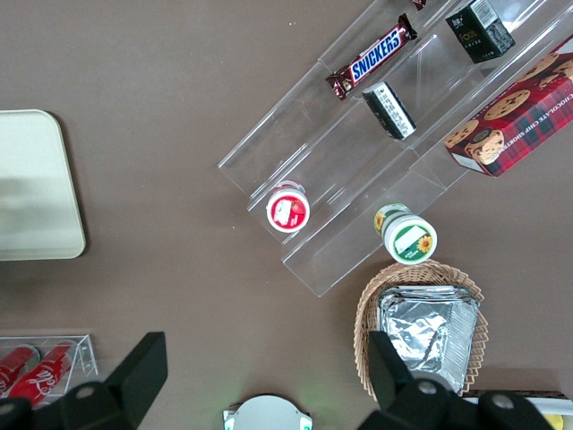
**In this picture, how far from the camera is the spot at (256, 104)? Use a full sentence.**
The spot at (256, 104) sits 563mm from the camera.

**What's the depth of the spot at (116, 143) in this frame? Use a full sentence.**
Measured from the camera, the spot at (116, 143) is 579mm away.

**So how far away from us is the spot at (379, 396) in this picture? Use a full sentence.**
In camera coordinates, the spot at (379, 396) has a depth of 128mm.

